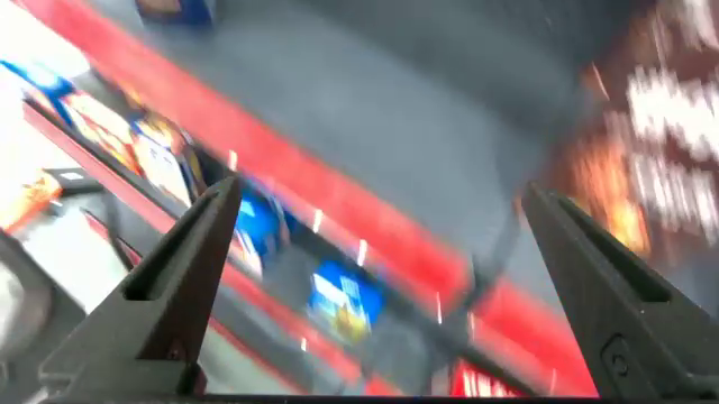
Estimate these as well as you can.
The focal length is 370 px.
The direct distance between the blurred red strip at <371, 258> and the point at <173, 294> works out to 19.8 cm.
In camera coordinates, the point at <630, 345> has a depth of 7.4 cm.
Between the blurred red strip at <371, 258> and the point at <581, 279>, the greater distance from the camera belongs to the blurred red strip at <371, 258>.
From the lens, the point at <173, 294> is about 7.6 cm away.
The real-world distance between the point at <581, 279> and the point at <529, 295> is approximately 16.1 cm.
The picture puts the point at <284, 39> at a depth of 31.9 cm.
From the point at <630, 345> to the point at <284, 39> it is 32.1 cm.
